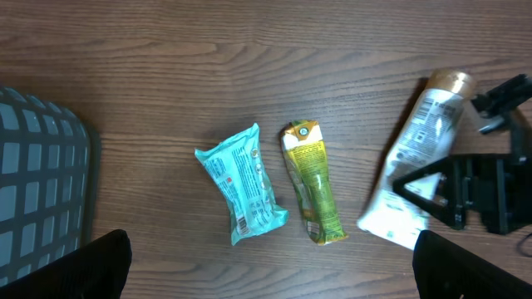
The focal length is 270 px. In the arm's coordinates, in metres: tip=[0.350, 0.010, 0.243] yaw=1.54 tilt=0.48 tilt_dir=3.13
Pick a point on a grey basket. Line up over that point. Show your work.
Grey basket: at (48, 144)
Where the gripper would land: (267, 183)
Error right in the image ≈ -0.198 m
Error up in the image ≈ 0.040 m
Image right, in the arm's axes = (cos(yaw), sin(yaw)) = (cos(1.54), sin(1.54)) = (0.031, 1.000)
Image up, in the arm's axes = (-sin(yaw), cos(yaw)) = (-1.000, 0.031)
Move = error right × image right + error up × image up = -0.198 × (0.031, 1.000) + 0.040 × (-1.000, 0.031) = (-0.046, -0.197) m
Goal = tip + move = (0.350, 0.010) + (-0.046, -0.197) = (0.304, -0.187) m
Length of the move = √((-0.046)² + (-0.197)²) = 0.202 m
Lined up before moving (within 0.02 m)? 0.202 ≥ 0.02, so no
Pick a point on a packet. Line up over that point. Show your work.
Packet: at (231, 162)
Where the gripper would land: (267, 183)
Error right in the image ≈ -0.043 m
Error up in the image ≈ 0.025 m
Image right, in the arm's axes = (cos(yaw), sin(yaw)) = (cos(1.54), sin(1.54)) = (0.031, 1.000)
Image up, in the arm's axes = (-sin(yaw), cos(yaw)) = (-1.000, 0.031)
Move = error right × image right + error up × image up = -0.043 × (0.031, 1.000) + 0.025 × (-1.000, 0.031) = (-0.026, -0.042) m
Goal = tip + move = (0.350, 0.010) + (-0.026, -0.042) = (0.324, -0.032) m
Length of the move = √((-0.026)² + (-0.042)²) = 0.049 m
Lined up before moving (within 0.02 m)? 0.049 ≥ 0.02, so no
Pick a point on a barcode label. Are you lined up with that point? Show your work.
Barcode label: at (421, 113)
Where the gripper would land: (267, 183)
Error right in the image ≈ 0.175 m
Error up in the image ≈ 0.084 m
Image right, in the arm's axes = (cos(yaw), sin(yaw)) = (cos(1.54), sin(1.54)) = (0.031, 1.000)
Image up, in the arm's axes = (-sin(yaw), cos(yaw)) = (-1.000, 0.031)
Move = error right × image right + error up × image up = 0.175 × (0.031, 1.000) + 0.084 × (-1.000, 0.031) = (-0.079, 0.178) m
Goal = tip + move = (0.350, 0.010) + (-0.079, 0.178) = (0.271, 0.188) m
Length of the move = √((-0.079)² + 0.178²) = 0.195 m
Lined up (within 0.02 m)? 0.195 ≥ 0.02, so no
